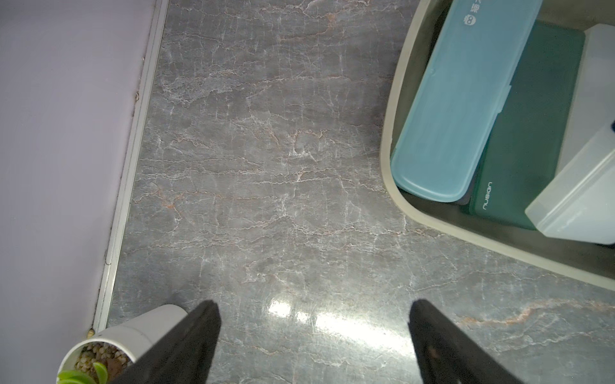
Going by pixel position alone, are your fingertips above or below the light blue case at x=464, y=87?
Below
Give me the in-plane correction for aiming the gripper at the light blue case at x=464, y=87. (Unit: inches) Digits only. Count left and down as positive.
[-5.8, -3.0]
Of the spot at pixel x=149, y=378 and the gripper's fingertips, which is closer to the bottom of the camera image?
The spot at pixel x=149, y=378
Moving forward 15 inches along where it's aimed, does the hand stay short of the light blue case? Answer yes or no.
No
